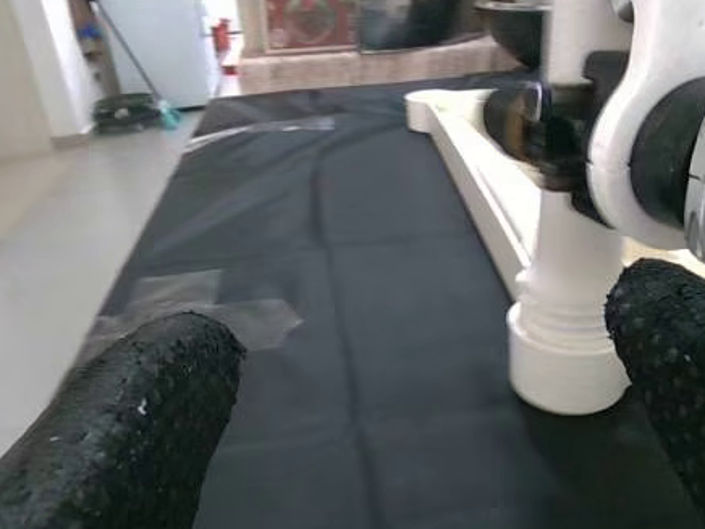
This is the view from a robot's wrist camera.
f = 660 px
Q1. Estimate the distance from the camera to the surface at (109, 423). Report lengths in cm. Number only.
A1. 6.7

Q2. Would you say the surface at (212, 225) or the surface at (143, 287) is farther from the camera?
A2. surface at (212, 225)

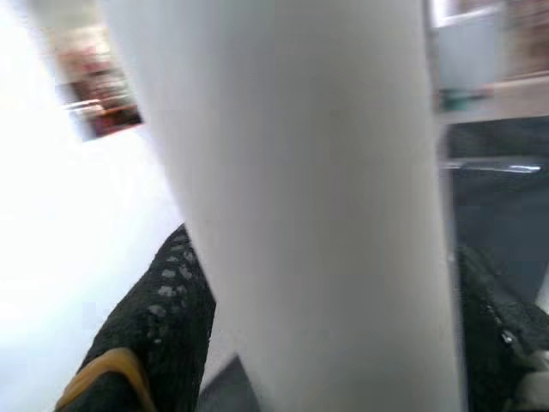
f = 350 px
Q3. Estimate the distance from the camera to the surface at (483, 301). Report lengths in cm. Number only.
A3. 6.4

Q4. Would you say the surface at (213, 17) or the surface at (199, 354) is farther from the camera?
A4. surface at (199, 354)

